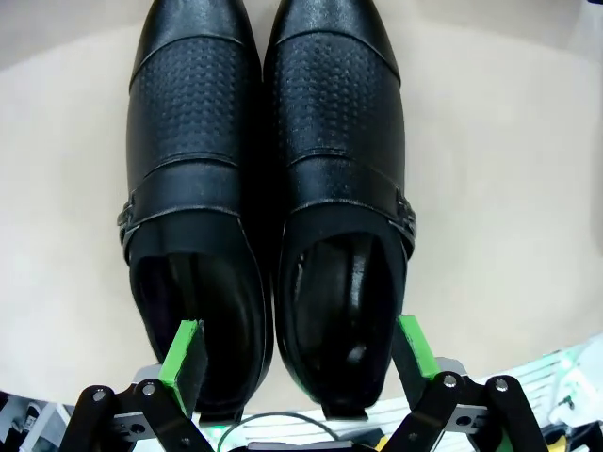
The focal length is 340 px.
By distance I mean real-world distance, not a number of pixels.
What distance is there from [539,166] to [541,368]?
1.568ft

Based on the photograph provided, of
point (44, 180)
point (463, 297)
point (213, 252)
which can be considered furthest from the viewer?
point (463, 297)

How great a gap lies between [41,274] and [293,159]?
9.72 inches

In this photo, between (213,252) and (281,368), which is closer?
(213,252)

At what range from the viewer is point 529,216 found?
0.255 m

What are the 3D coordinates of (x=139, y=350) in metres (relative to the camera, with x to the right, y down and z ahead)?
(-0.139, 0.103, 0.261)

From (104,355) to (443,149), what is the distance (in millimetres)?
334

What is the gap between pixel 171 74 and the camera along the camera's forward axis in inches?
6.16

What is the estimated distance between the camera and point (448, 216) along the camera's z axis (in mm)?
248

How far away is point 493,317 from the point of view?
28.1cm

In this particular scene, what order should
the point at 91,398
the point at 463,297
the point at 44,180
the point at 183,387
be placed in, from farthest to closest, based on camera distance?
the point at 463,297 > the point at 44,180 > the point at 183,387 > the point at 91,398

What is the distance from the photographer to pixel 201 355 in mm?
128

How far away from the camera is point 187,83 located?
15.5cm

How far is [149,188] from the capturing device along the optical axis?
5.63 inches

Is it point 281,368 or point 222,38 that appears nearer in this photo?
point 222,38

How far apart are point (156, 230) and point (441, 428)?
12.6 centimetres

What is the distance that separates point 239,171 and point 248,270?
0.146 ft

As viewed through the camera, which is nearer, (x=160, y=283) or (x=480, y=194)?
(x=160, y=283)

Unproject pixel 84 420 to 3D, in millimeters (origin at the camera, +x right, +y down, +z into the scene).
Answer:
(-64, 56, 75)

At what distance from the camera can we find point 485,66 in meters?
0.217

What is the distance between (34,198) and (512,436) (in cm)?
32.2

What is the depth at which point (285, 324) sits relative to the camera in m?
0.155

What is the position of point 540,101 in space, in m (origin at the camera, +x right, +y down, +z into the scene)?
(0.205, -0.111, 0.227)
